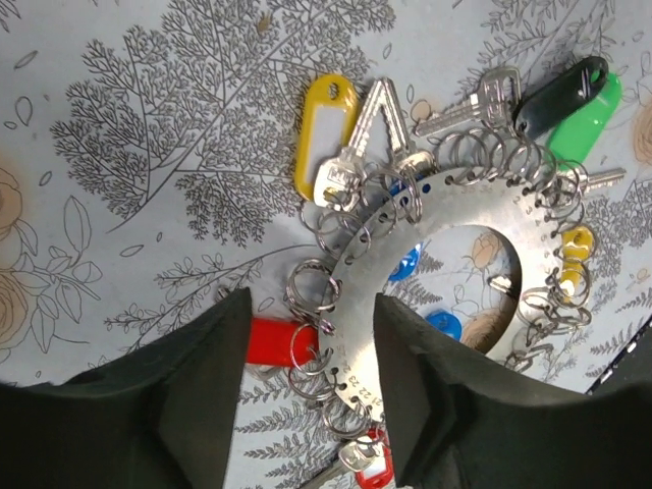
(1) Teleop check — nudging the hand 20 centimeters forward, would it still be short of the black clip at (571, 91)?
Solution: no
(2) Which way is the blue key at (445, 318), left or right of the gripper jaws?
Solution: right
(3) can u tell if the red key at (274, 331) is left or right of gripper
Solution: left
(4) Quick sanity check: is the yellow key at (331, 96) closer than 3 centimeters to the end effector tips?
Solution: no
